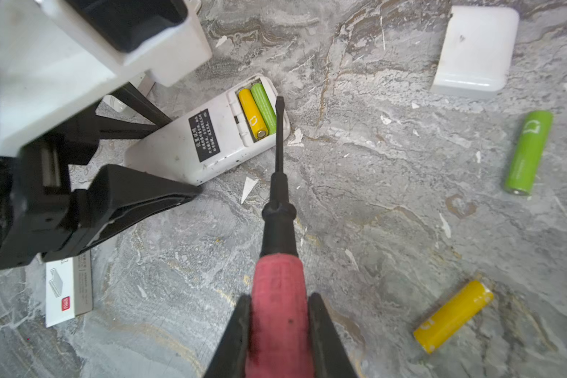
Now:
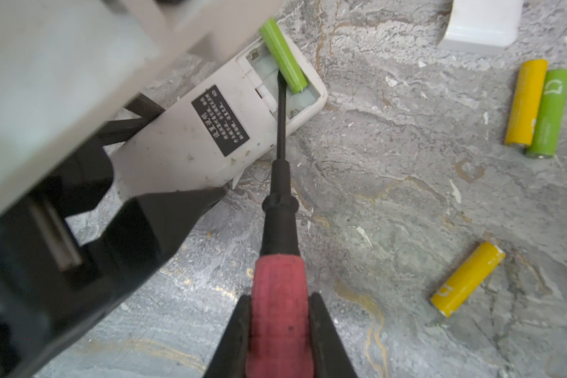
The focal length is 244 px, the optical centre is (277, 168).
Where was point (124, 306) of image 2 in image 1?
[143, 293]
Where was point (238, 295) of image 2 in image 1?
[235, 298]
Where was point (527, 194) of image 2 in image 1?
[524, 236]
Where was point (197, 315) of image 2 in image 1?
[198, 311]
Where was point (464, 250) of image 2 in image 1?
[453, 286]
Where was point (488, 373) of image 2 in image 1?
out of view
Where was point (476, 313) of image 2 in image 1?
[466, 357]
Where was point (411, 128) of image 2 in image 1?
[403, 162]
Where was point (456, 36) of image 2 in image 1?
[444, 81]
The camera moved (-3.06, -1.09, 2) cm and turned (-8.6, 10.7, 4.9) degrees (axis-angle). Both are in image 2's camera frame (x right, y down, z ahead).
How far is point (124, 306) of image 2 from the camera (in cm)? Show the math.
Match in image 1: (143, 293)
Lens distortion: small, but non-square pixels can throw off triangulation
Depth ≈ 15.8 cm
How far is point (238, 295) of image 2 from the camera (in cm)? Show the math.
Match in image 1: (235, 298)
Lens distortion: small, but non-square pixels can throw off triangulation
Depth ≈ 14.8 cm
